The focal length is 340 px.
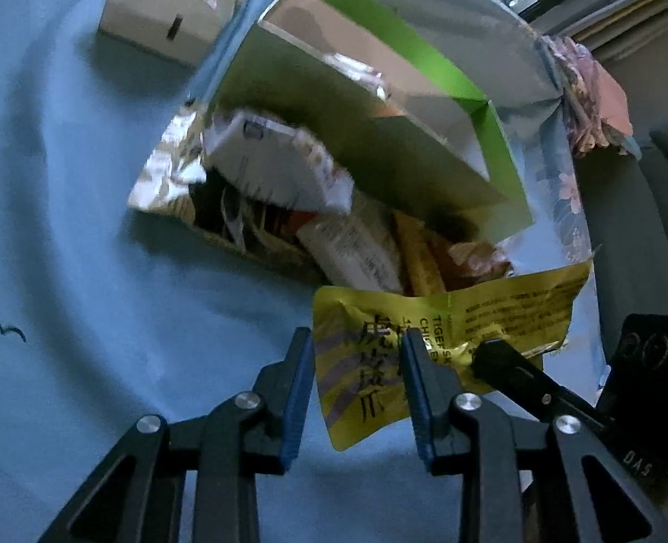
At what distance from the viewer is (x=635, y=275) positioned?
0.64 meters

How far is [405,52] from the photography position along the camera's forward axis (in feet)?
1.01

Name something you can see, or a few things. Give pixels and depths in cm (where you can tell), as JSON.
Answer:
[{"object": "yellow snack packet", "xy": [448, 332], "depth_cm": 13.7}, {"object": "blue tablecloth", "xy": [60, 225]}, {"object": "green open box", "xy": [378, 115], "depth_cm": 18.1}, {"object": "white cardboard box", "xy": [158, 17], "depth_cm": 14.5}]

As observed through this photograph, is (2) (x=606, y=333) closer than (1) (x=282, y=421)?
No

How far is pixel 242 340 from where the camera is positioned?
14.9 cm

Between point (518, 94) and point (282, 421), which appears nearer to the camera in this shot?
point (282, 421)

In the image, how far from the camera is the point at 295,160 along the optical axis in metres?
0.15

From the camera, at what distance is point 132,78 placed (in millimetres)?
152

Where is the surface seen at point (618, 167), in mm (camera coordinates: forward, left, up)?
(705, -862, 310)

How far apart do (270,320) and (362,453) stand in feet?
0.28

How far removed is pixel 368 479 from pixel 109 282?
0.512 ft

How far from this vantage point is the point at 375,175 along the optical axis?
227mm

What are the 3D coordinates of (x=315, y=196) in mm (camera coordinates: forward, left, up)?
(158, 9, 36)

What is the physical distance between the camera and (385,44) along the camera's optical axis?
0.30 meters

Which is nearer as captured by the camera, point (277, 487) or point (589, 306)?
point (277, 487)

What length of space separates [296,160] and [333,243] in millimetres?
51

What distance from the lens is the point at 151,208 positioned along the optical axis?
13.3 cm

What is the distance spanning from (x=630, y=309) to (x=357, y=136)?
2.995 ft
